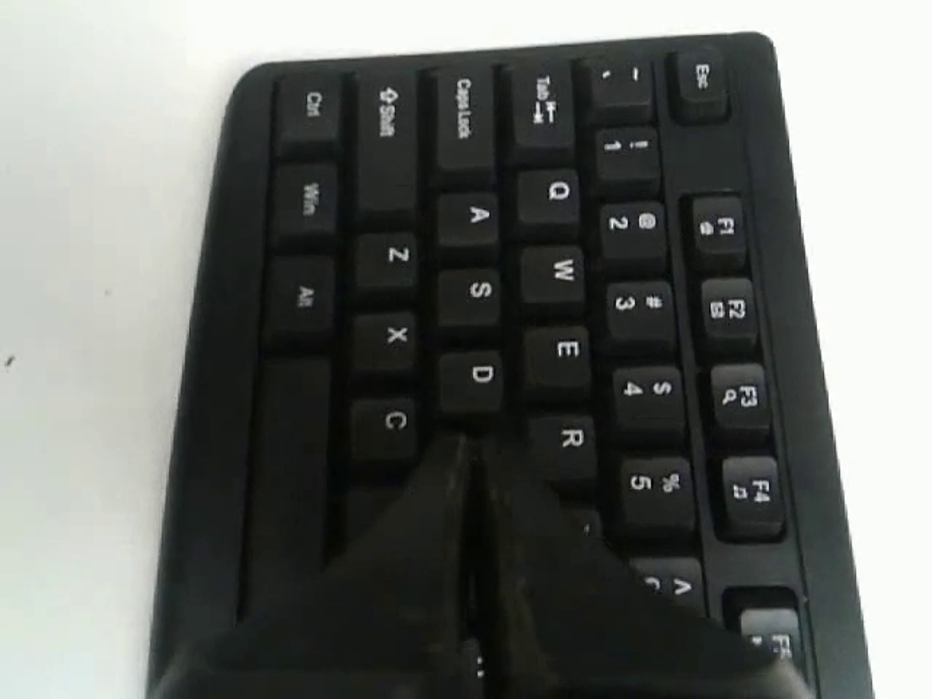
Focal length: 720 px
Horizontal and vertical move so the jaws point at the keyboard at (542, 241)?
Answer: Right 1.7 cm and up 3.3 cm.
How far ahead of the fingertips, along the gripper's axis, is the keyboard?
Answer: Roughly 5.9 cm.
